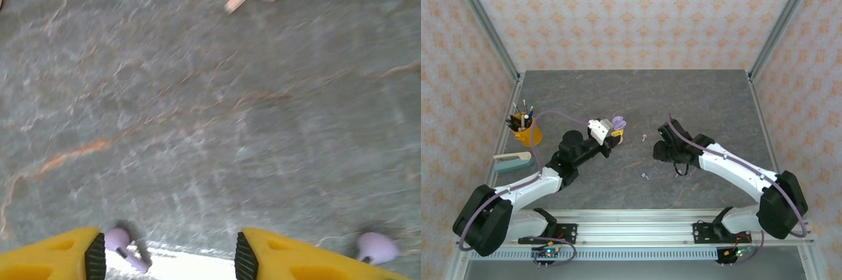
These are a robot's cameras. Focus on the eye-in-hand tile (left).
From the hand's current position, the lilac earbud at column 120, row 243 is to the left.
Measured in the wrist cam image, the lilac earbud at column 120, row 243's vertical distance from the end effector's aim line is 0.085m down.
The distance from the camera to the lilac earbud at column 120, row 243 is 0.202m.
